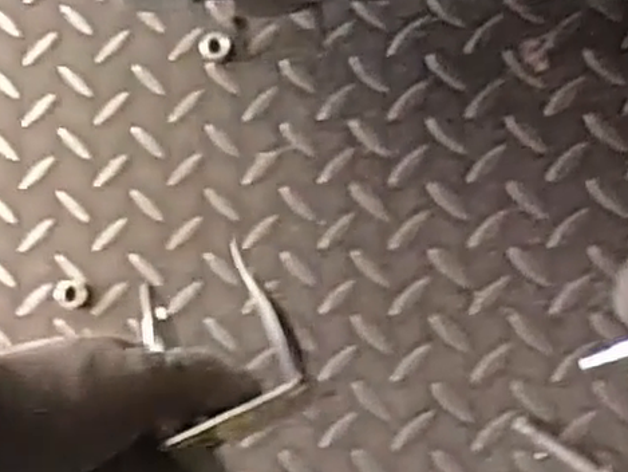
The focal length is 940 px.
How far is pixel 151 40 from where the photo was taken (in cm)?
59.0

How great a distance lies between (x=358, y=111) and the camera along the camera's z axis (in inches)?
22.59

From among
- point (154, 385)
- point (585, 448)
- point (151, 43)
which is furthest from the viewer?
point (151, 43)

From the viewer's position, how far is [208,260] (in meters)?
0.57

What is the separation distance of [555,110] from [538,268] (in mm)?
95

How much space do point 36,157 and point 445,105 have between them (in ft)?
0.84

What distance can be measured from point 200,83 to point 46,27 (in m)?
0.11

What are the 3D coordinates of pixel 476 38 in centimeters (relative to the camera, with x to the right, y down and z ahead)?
(9.8, -12.0, 57.4)

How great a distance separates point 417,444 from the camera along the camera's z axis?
1.791 feet

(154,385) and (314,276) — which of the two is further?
(314,276)

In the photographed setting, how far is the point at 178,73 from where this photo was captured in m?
0.58

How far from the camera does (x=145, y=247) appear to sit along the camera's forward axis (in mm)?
572

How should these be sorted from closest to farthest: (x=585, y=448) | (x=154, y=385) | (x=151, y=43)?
(x=154, y=385)
(x=585, y=448)
(x=151, y=43)

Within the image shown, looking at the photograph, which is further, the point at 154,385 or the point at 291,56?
the point at 291,56

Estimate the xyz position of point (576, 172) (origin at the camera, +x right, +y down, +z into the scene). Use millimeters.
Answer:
(155, -37, 555)

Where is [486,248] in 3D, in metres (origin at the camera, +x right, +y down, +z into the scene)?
(0.103, 0.008, 0.558)

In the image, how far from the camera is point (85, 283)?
1.868ft

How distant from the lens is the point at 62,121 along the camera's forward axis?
0.59 metres

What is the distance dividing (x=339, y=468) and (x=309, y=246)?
0.438 ft

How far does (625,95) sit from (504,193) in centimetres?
9.1

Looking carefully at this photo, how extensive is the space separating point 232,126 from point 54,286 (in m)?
0.15

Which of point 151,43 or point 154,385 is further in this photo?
point 151,43

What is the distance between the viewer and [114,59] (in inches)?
23.22
